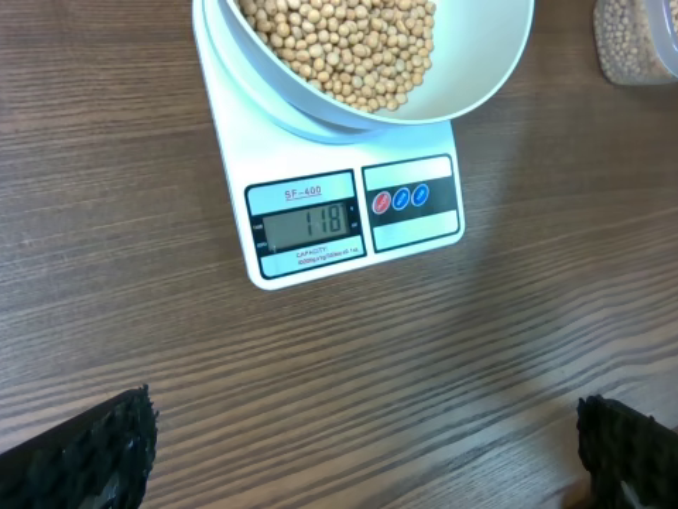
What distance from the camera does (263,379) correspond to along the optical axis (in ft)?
0.935

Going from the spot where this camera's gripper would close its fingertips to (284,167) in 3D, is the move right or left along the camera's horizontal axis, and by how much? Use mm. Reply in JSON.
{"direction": "left", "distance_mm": 38}

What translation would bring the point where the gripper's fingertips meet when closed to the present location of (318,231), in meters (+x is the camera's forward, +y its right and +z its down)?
(0.184, -0.019, -0.048)

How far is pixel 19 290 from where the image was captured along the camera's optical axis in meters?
0.246

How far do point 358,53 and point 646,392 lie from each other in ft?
1.273

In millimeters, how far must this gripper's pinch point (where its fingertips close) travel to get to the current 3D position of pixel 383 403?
227

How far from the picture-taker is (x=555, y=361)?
1.182 ft

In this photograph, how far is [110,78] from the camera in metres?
0.261

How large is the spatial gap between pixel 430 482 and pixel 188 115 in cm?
29.1

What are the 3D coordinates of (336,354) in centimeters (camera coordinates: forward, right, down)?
(30.0, -0.1, 6.5)

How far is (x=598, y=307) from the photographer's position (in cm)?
37.7

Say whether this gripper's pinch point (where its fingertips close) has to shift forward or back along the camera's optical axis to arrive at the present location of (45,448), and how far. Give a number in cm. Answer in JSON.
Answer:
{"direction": "back", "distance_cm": 2.5}

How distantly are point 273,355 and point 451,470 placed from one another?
159mm

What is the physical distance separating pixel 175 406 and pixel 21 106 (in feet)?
0.583

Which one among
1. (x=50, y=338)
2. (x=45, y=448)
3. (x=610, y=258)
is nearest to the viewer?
(x=45, y=448)

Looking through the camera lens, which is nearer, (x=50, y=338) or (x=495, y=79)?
(x=495, y=79)

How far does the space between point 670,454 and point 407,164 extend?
24.5 centimetres

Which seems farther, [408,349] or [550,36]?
[550,36]

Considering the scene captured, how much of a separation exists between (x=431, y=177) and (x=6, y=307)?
0.249 meters

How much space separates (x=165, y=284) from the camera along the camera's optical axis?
0.268 m

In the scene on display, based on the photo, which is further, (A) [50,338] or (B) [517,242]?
(B) [517,242]

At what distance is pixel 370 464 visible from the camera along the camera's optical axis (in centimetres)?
30.6

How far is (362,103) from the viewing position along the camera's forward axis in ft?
0.852

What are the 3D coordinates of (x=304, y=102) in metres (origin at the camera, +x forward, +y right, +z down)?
(0.213, -0.015, -0.070)

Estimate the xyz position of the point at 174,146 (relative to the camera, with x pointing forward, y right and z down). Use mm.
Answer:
(271, -93, -62)

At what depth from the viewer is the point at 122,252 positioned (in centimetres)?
26.1

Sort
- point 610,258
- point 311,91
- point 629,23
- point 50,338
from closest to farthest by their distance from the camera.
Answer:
point 311,91
point 50,338
point 629,23
point 610,258
